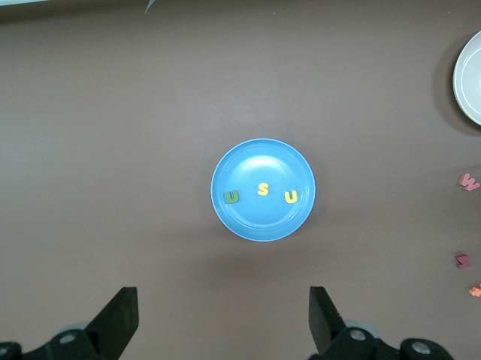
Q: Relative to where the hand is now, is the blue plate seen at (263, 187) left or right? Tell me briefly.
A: Relative to my fingers, the blue plate seen at (263, 187) is on my right.
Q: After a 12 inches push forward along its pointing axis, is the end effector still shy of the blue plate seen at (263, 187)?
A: Yes.
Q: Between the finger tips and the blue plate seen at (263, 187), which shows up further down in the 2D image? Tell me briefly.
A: The finger tips are further down in the 2D image.
